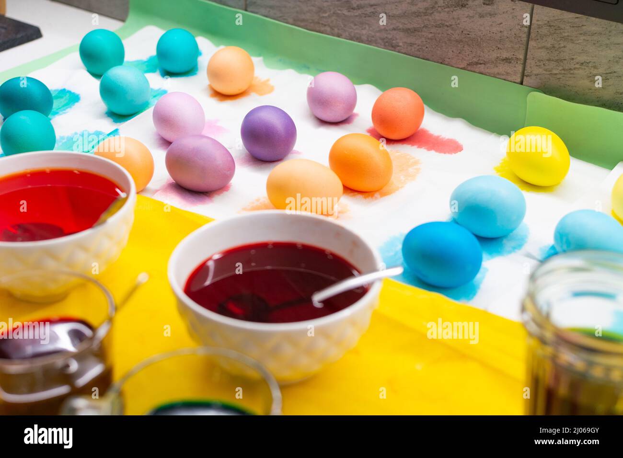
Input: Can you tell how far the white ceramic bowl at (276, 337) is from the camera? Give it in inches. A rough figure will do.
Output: 22in
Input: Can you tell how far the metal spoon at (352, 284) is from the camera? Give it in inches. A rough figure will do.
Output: 23in
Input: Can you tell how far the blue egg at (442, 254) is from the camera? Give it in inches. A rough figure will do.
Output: 29in
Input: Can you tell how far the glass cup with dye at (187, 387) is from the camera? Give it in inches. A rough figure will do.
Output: 21in
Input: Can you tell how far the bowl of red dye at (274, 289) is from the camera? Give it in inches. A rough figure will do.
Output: 24in
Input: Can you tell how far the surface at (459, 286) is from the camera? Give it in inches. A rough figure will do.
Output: 31in
